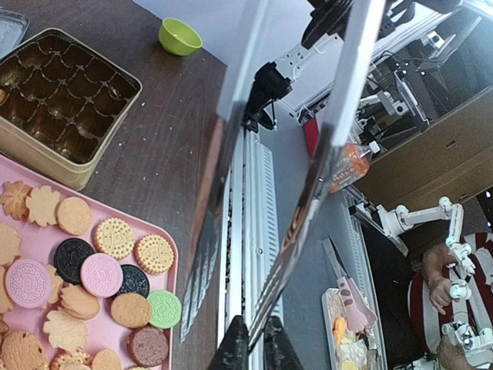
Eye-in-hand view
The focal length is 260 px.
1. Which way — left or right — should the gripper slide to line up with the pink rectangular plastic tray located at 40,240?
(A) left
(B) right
(A)
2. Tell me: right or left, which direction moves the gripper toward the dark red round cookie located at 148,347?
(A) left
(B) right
(A)
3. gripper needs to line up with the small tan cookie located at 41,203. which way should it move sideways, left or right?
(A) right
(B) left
(B)
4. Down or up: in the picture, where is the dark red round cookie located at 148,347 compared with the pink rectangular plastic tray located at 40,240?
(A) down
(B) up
(A)
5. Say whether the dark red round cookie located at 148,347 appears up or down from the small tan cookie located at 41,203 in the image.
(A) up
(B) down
(B)
